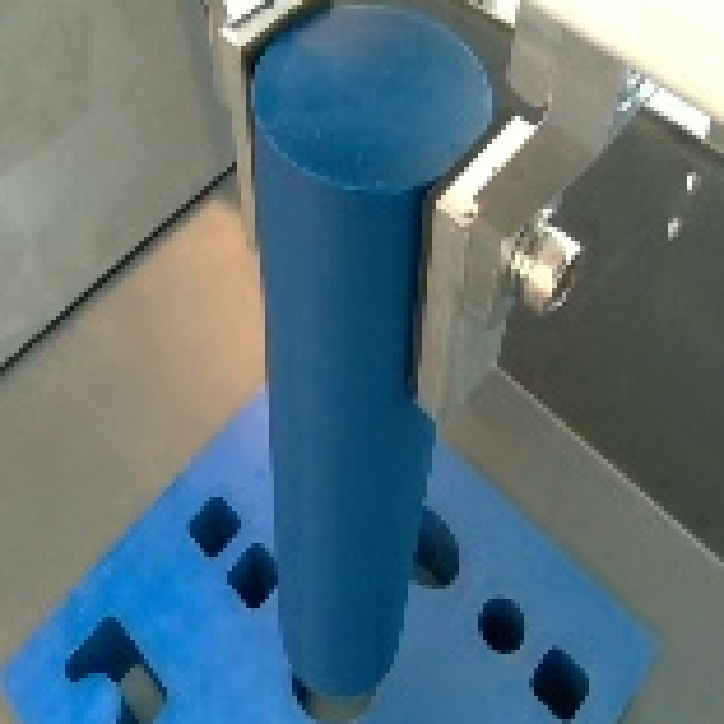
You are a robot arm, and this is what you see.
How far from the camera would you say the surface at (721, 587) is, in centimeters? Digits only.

41.3

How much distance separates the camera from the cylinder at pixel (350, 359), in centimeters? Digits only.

13.3

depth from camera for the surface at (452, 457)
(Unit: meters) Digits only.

0.401

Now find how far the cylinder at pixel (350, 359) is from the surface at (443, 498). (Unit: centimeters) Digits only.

26.4

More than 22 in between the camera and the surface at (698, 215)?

No.

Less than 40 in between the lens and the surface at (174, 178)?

Yes.

